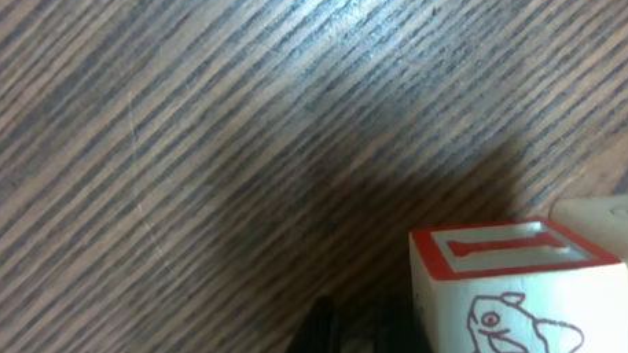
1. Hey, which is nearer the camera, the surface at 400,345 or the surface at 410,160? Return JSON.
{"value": "surface at 400,345"}
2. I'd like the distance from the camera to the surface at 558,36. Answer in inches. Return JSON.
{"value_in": 3.4}
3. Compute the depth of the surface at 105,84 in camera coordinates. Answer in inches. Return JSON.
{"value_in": 3.8}
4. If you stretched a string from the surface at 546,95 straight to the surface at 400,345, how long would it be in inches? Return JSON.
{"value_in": 2.3}
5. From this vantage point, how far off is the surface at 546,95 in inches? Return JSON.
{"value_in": 3.4}
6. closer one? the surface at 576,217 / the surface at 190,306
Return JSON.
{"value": "surface at 576,217"}
